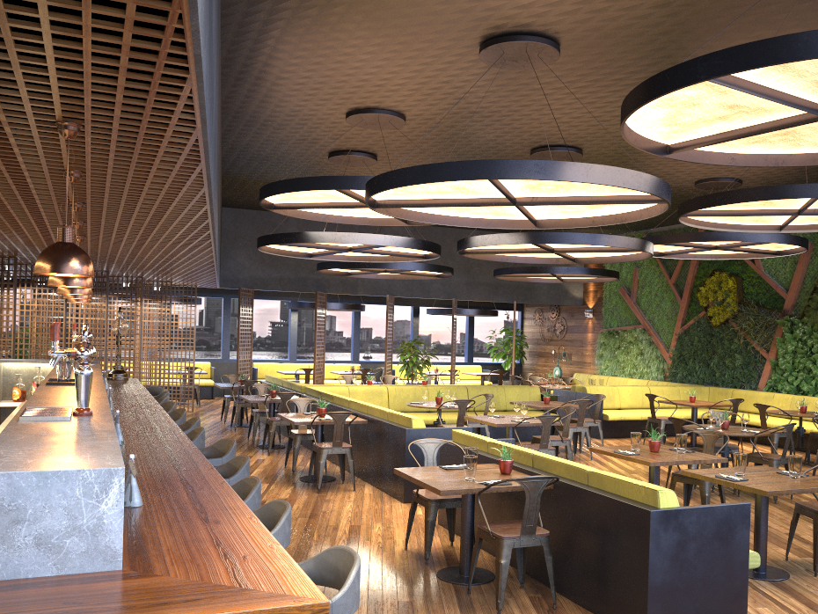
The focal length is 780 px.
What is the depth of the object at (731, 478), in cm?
608.7
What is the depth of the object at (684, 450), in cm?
750.7
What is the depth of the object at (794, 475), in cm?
632.4
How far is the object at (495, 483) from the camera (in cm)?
557.6
